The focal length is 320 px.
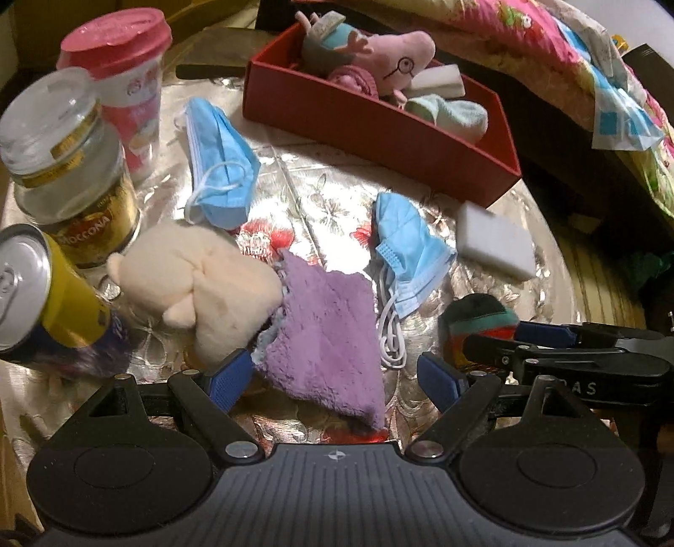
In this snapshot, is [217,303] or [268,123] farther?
[268,123]

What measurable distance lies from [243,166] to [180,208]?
0.060 meters

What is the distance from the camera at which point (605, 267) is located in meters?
0.901

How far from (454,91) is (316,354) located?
13.42 inches

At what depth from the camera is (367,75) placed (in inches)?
11.13

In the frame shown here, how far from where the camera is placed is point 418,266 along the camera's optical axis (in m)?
0.246

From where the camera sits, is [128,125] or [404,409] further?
[404,409]

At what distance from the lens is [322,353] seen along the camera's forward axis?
0.176m

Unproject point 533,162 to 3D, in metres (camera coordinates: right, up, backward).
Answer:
(0.481, 0.298, -0.619)

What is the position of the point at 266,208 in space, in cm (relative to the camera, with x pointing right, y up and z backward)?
(-5.7, 6.2, -24.6)

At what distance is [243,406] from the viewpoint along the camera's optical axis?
18.5 cm

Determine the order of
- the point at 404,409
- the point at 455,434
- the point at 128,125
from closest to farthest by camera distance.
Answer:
1. the point at 455,434
2. the point at 128,125
3. the point at 404,409

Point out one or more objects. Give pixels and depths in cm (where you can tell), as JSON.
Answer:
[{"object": "purple fluffy cloth", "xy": [333, 337], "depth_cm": 18.7}, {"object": "cream plush toy", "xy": [198, 286], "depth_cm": 14.9}, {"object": "yellow drink can", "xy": [51, 295]}, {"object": "gold label", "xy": [100, 226], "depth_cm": 14.5}, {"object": "pink-lidded paper cup", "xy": [127, 84], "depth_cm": 12.8}]

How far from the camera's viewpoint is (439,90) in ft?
1.027

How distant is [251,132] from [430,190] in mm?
192

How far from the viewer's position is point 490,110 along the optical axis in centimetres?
34.1

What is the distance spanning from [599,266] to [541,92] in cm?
80.5

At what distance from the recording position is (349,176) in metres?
0.286
